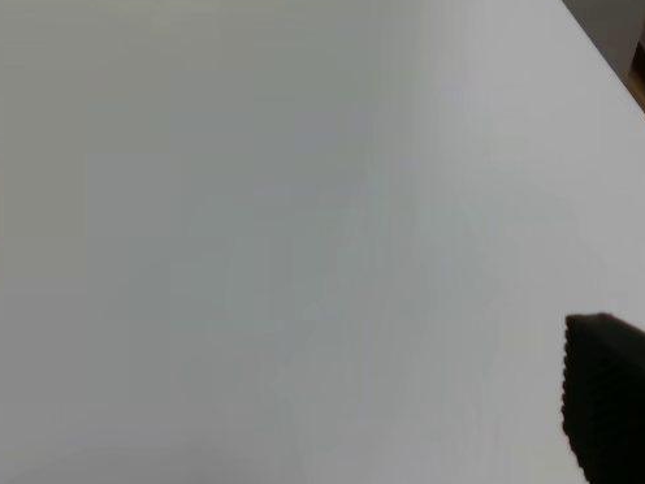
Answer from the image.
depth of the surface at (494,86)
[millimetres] 411 millimetres
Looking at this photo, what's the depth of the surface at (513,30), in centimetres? 43.7 centimetres
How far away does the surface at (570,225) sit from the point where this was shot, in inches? 13.8 inches
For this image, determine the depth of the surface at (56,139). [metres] 0.427 metres
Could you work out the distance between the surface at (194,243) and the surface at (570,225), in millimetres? 173 millimetres
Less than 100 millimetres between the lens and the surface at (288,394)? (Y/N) N
